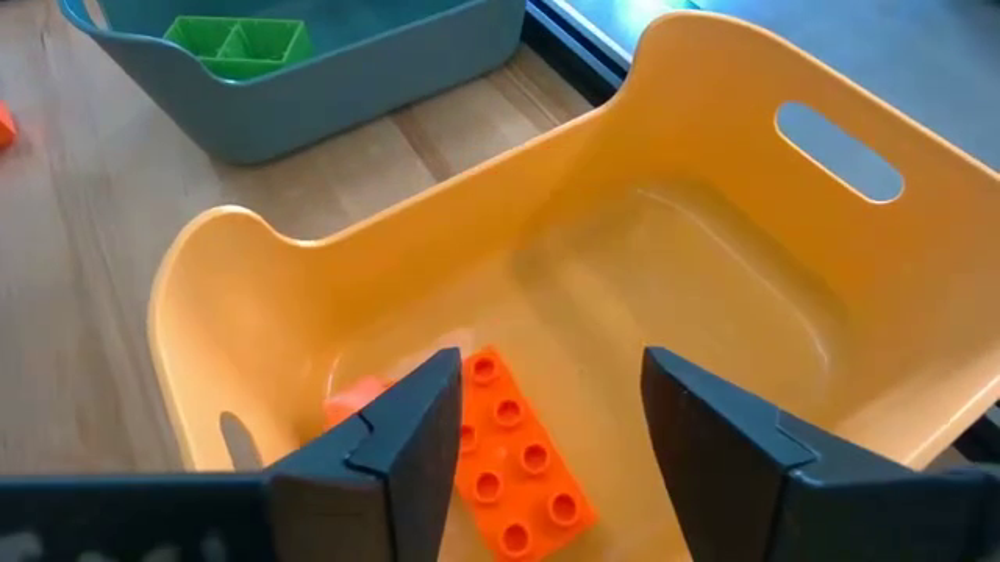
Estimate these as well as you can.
Gripper direction (vertical, image) to get away from the studded red-orange block @ x=519, y=453: up.
to get centred horizontally in the frame, the orange bin @ x=735, y=297 needs to go left.
Toward the orange bin @ x=735, y=297, the studded red-orange block @ x=519, y=453 needs a camera-frame move of 3.5 inches to the right, 1.8 inches up and 2.2 inches forward.
